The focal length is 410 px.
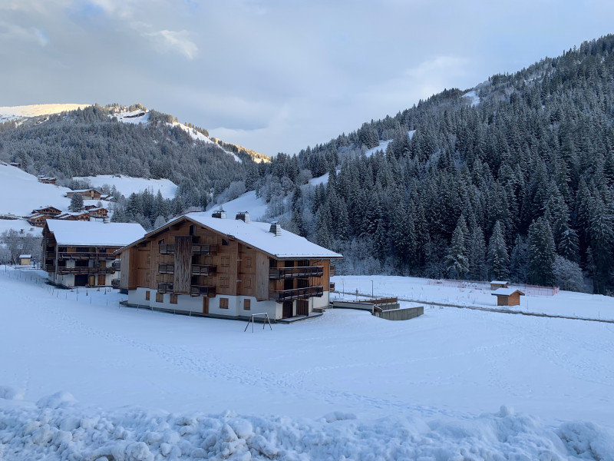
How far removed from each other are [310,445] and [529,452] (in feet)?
13.3

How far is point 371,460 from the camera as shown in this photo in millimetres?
7449

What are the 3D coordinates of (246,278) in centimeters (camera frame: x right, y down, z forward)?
(-497, 396, 3372)

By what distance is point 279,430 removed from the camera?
27.9 ft

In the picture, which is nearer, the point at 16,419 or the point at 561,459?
the point at 561,459

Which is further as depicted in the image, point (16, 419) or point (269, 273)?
point (269, 273)

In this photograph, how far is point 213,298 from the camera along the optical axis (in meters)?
34.7

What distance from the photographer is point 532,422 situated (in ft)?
27.2

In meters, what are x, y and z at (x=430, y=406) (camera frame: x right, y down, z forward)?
(3.95, 5.59, 13.03)

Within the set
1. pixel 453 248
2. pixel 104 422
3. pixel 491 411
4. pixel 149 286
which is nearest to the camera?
pixel 104 422

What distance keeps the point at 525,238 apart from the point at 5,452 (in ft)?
280

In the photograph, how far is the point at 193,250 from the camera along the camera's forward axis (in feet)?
114

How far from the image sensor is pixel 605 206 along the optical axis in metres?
65.8

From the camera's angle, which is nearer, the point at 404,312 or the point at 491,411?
the point at 491,411

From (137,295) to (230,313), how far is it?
38.7 feet

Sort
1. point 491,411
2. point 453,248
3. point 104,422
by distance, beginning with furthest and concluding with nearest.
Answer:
1. point 453,248
2. point 491,411
3. point 104,422

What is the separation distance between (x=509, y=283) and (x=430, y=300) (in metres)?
21.0

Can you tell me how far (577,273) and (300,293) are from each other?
5000 cm

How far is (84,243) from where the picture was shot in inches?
2172

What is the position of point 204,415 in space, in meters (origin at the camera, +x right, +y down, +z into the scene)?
(-2.39, 4.31, 9.53)

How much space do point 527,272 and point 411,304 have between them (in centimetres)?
3784

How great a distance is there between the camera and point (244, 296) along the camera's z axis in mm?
33719

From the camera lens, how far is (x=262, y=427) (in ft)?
28.4
